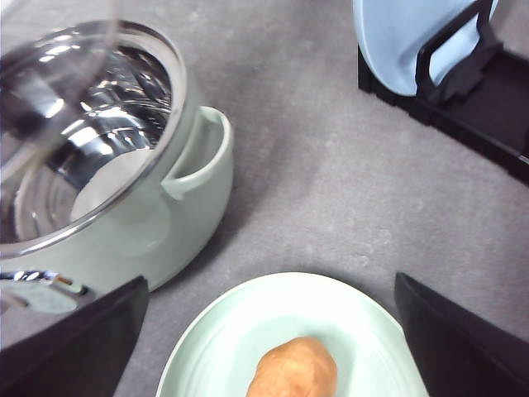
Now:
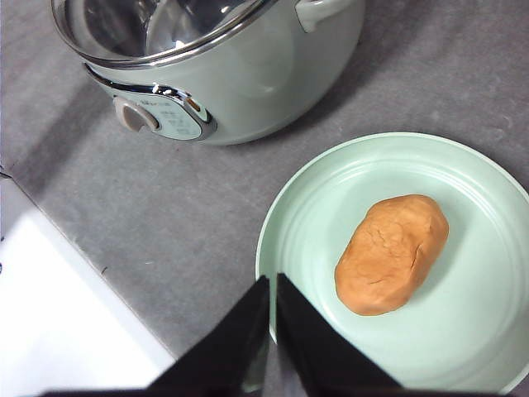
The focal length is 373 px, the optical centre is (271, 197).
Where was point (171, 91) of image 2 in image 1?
[39, 274]
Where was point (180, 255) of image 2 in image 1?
out of view
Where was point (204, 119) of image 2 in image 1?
[78, 291]
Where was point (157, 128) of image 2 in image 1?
[26, 307]
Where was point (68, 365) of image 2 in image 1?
out of view
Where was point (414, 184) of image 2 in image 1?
[301, 320]
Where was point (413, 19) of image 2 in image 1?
[277, 164]
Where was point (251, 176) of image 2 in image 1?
[142, 335]
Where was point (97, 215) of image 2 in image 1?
out of view
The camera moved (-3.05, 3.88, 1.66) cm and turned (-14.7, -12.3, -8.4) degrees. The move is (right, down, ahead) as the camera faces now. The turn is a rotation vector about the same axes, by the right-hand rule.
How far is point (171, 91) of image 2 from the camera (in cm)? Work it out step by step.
Same point in image 1: (39, 274)
Lens distortion: small
With the camera's turn undone = (39, 274) rotated by (14.7, 12.3, 8.4) degrees = (139, 149)
Shift in y = 149 − 91 = 58 px
Pixels from centre = 149 − 197 = -48 px
Depth = (focal length × move down − pixels from centre × move ahead) ÷ shift = (373 × 3.88 − (-48) × 1.66) ÷ 58 = (1447.24 − (-79.68)) ÷ 58 = 1526.92 ÷ 58 = 26.3 cm
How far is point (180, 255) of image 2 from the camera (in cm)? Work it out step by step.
Same point in image 1: out of view, so can't triangulate
Depth ≈ 35.2 cm
